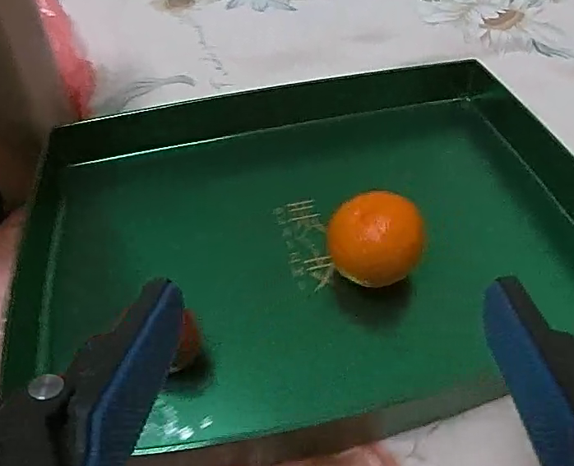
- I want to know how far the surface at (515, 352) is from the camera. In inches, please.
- 4 in
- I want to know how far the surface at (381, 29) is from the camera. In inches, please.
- 16 in
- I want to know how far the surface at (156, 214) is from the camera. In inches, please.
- 11 in
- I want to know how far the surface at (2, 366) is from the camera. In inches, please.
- 7 in
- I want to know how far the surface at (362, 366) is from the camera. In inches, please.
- 8 in
